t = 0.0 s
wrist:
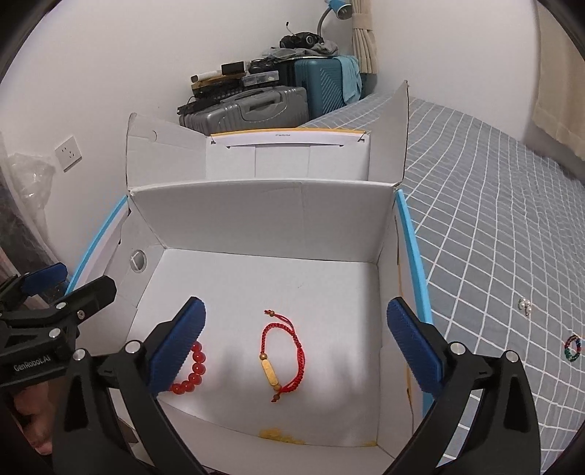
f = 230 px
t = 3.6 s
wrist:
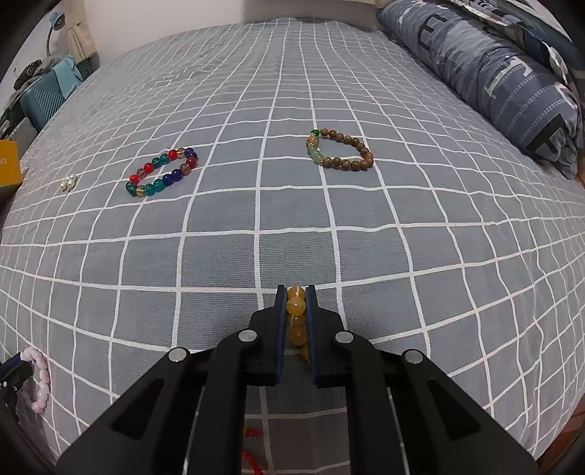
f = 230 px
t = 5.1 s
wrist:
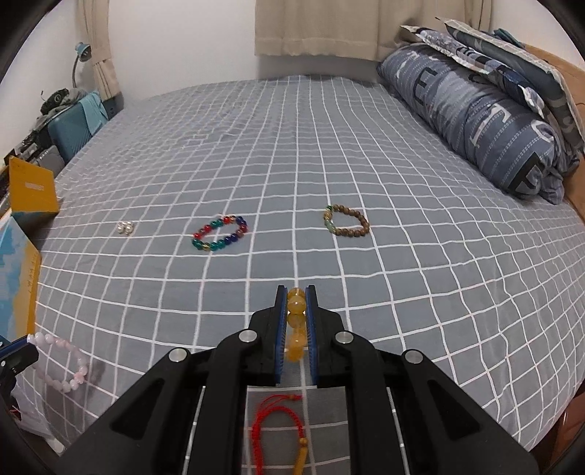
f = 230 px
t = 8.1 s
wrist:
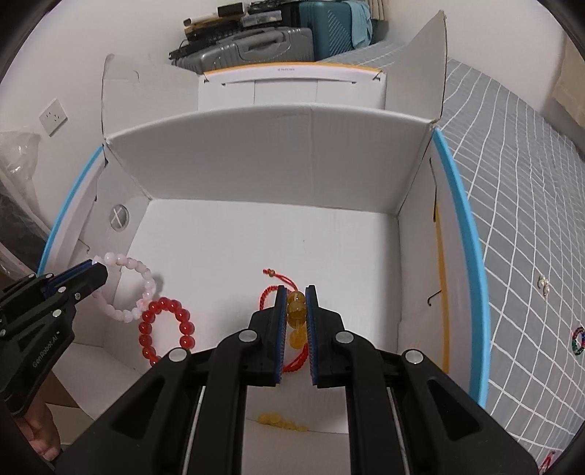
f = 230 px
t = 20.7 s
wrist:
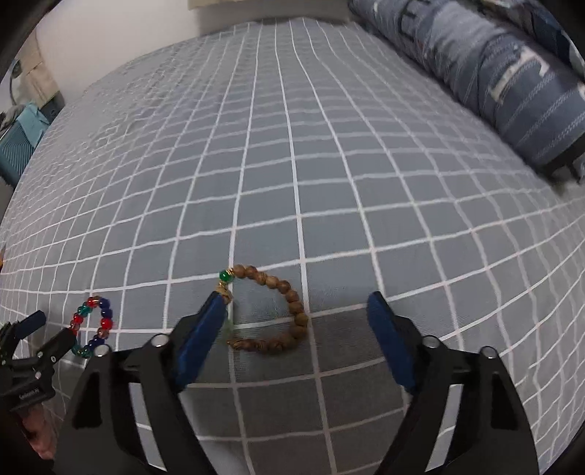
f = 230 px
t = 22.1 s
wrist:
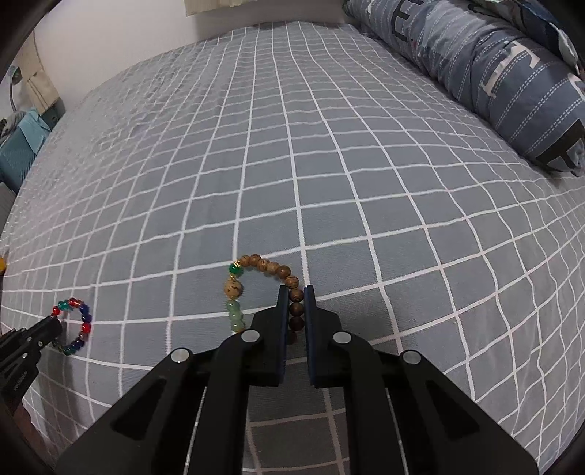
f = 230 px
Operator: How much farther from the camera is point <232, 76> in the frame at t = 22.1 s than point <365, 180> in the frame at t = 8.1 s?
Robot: 19.9 cm
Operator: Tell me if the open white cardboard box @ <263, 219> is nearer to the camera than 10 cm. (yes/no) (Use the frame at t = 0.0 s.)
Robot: no
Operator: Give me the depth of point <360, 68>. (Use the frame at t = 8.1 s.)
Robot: around 29.1 cm
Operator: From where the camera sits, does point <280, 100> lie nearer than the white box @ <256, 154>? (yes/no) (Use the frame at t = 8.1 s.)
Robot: no
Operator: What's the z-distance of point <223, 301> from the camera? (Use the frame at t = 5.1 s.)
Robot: around 21.0 cm
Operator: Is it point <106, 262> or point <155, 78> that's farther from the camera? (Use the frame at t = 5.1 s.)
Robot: point <155, 78>
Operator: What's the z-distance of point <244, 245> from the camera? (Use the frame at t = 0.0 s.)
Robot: around 28.8 cm
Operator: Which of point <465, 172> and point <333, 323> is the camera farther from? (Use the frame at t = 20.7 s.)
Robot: point <465, 172>
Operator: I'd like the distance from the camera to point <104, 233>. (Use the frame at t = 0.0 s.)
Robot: around 20.0 cm
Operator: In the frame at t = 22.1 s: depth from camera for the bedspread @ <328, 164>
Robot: around 20.8 cm
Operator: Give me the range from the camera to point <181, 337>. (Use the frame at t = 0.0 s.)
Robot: around 7.8 cm
